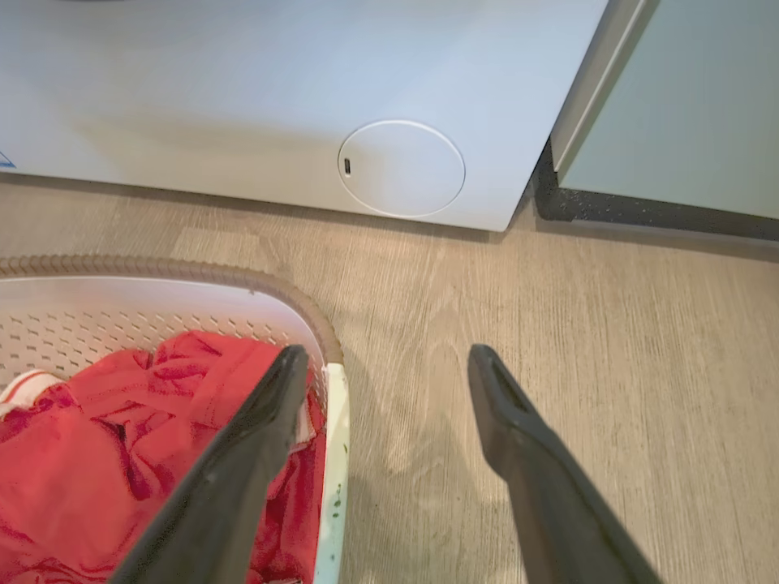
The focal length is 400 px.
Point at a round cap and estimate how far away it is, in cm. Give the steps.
Position in the image: (402, 169)
Edge pixels: (341, 169), (464, 169)
Span in pixels = 464 - 341 = 123 px
Actual span ~ 10.8 cm
Distance = focal length * actual span / span in pixels = 400 * 10.8 / 123 = 35.1 cm
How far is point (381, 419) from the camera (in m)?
0.353
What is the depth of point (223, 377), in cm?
26.7
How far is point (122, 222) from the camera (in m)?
0.450
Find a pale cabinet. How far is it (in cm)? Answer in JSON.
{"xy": [758, 106], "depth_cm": 26.4}
